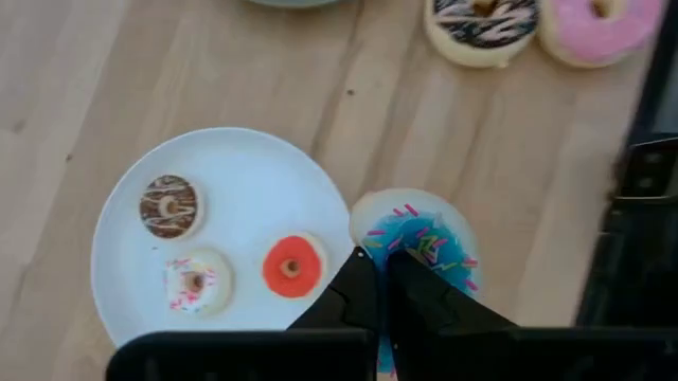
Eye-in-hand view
| object width the small red donut located at (292, 262) | 43mm |
| the small brown donut located at (171, 207) grip opening | 47mm |
| direct distance the small brown donut located at (171, 207)–the pink donut located at (589, 37) | 330mm |
